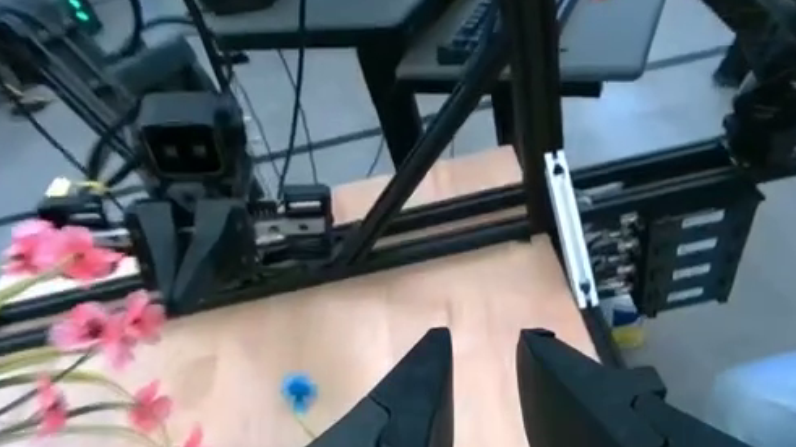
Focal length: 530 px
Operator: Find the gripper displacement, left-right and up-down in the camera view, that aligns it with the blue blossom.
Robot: The move is 0.138 m left and 0.237 m down.
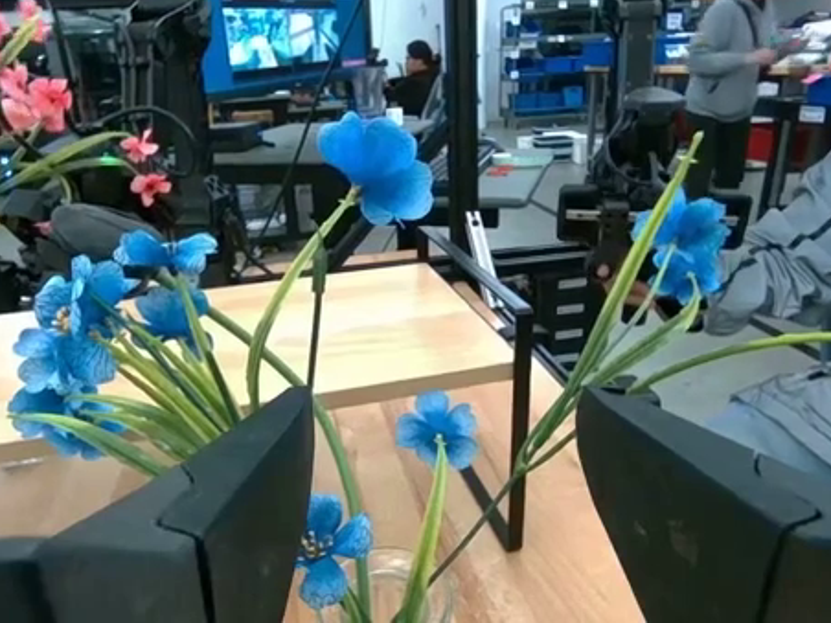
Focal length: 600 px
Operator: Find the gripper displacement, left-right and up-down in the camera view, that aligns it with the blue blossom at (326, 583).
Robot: The move is 0.028 m left and 0.089 m down.
